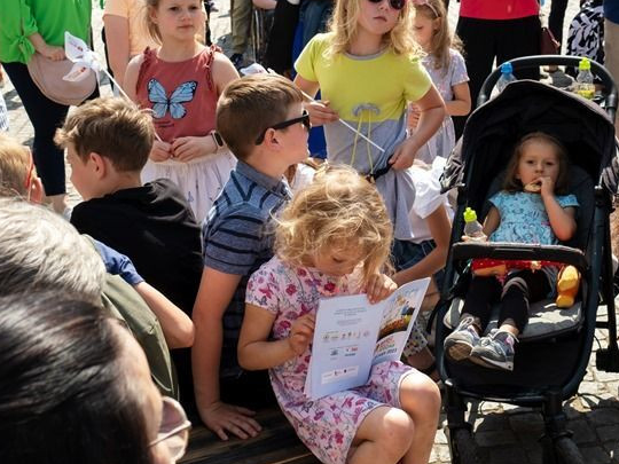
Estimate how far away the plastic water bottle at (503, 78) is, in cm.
482.0
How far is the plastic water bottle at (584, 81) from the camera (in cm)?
537.9
